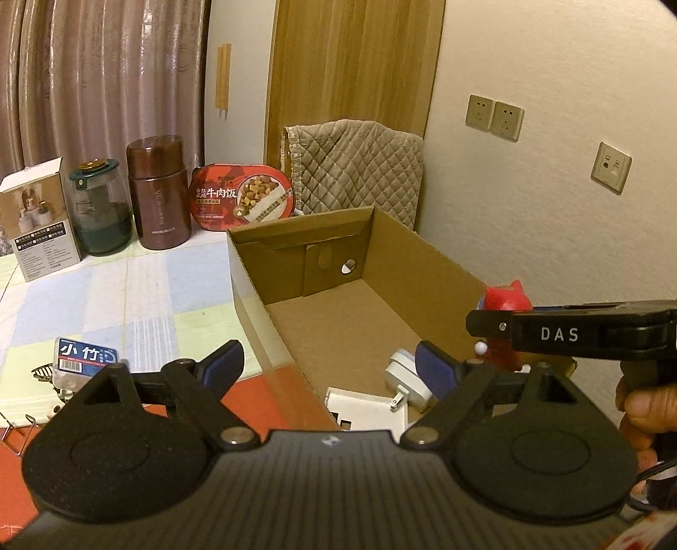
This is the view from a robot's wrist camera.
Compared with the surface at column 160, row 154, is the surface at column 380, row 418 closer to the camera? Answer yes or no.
Yes
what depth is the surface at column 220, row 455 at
Approx. 53 mm
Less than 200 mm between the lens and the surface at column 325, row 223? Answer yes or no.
No
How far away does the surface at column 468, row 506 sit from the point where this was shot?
Approx. 38 mm
